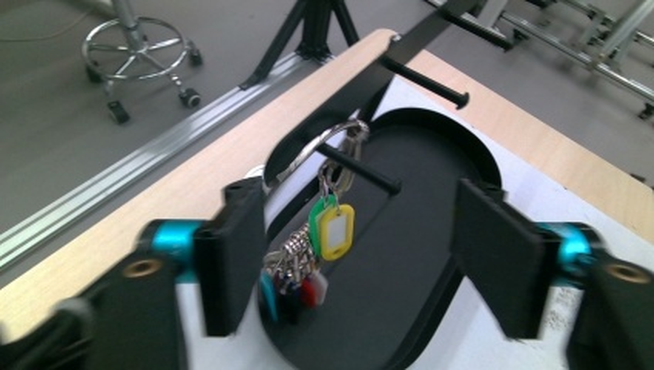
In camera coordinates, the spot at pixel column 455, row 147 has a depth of 39.0 cm.
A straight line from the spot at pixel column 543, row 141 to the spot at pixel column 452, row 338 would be 32.5 cm long.
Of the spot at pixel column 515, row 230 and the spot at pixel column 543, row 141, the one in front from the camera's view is the spot at pixel column 515, row 230.
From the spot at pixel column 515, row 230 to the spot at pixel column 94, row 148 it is 123.8 cm.
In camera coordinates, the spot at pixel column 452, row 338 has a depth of 28.1 cm.
